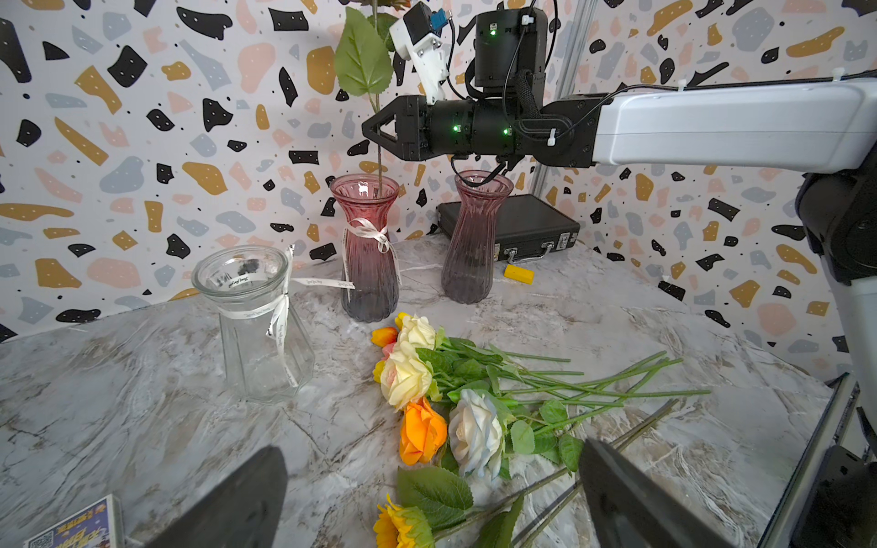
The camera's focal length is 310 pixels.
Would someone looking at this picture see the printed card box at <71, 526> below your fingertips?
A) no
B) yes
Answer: B) yes
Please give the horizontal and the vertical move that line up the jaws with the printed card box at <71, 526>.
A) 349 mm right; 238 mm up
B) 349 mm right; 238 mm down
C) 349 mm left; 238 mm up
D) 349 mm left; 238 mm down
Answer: D) 349 mm left; 238 mm down
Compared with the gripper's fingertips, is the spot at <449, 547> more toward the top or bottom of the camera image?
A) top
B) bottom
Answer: B) bottom
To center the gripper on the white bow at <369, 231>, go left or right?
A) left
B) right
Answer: A) left
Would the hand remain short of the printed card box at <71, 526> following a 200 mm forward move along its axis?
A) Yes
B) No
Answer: B) No
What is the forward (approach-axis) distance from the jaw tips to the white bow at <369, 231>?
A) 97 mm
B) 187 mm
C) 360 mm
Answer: C) 360 mm
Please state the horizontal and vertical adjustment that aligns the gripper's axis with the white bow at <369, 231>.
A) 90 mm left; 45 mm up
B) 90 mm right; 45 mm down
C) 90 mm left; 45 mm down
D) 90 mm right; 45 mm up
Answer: C) 90 mm left; 45 mm down
